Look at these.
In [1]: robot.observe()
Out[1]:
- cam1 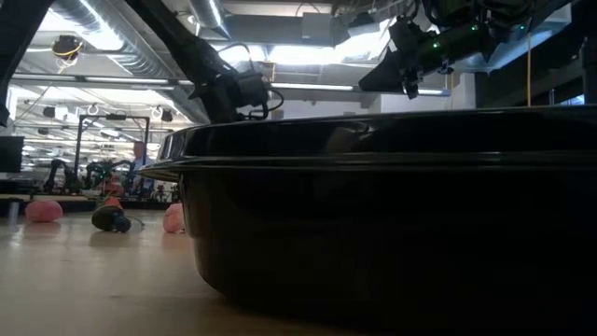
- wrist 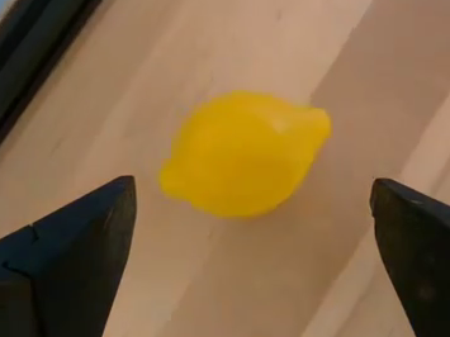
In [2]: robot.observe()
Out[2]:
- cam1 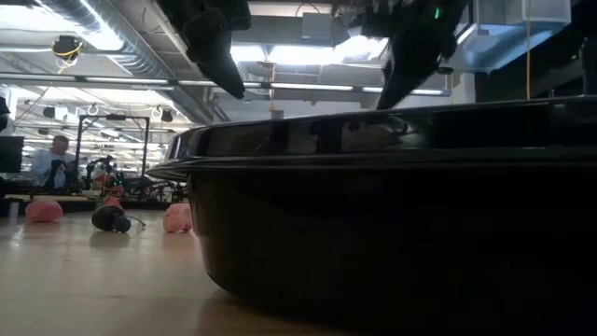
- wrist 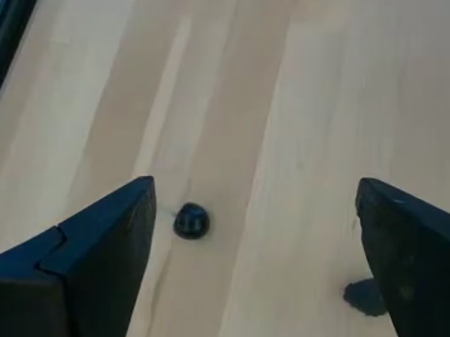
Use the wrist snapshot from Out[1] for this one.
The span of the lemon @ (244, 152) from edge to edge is 5 cm.
